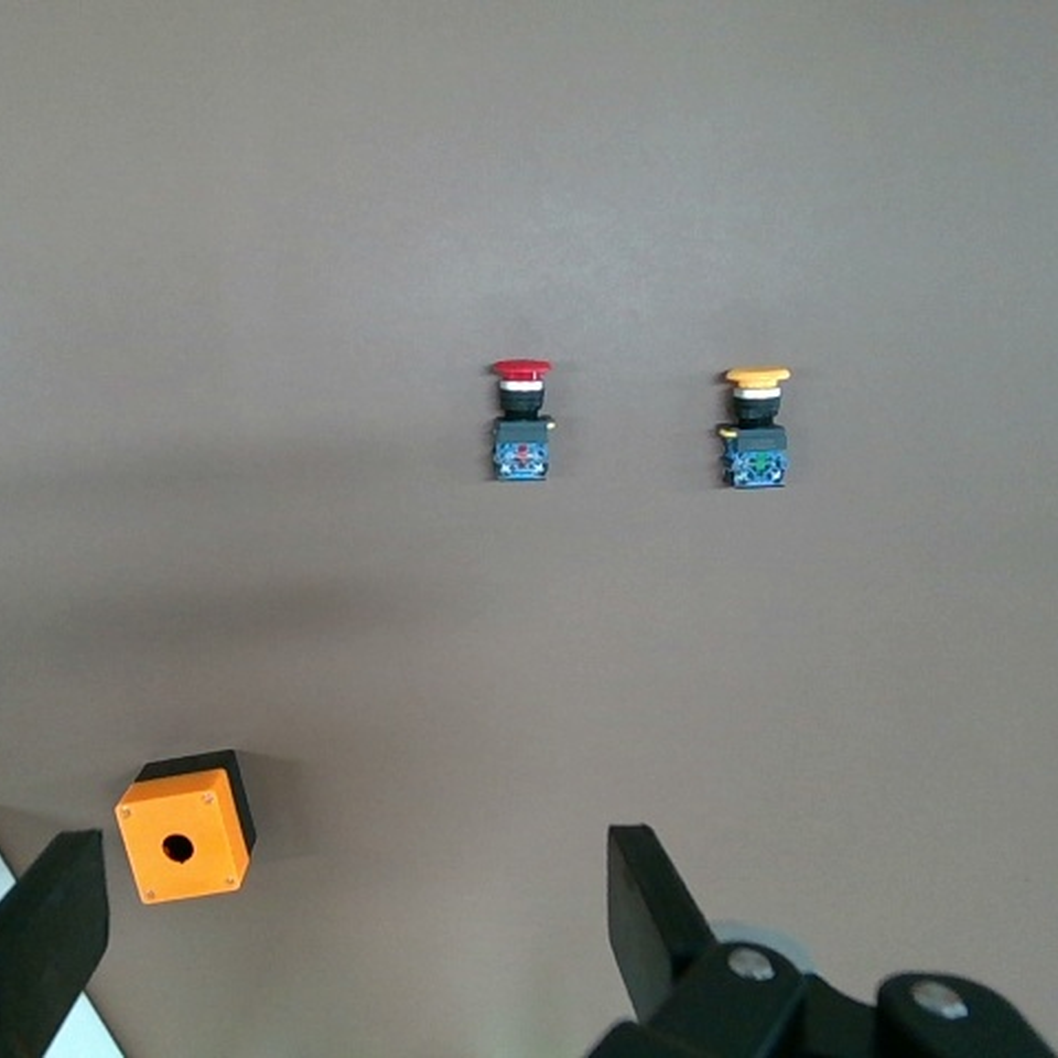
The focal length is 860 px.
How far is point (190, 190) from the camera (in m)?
0.554
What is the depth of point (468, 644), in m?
0.614
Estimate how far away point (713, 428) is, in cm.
57.8
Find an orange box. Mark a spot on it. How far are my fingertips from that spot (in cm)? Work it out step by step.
Where the fingertips would meet: at (356, 843), depth: about 16.4 cm
Orange box: at (184, 814), depth: about 57.9 cm
Ahead = object depth - fingertip depth = 57.9 - 16.4 = 41.5 cm
Right of the fingertips: about -14.5 cm
Down from the fingertips: about 13.2 cm
Distance = sqrt(ahead^2 + right^2 + down^2) = sqrt(41.5^2 + (-14.5)^2 + 13.2^2) = 45.9 cm
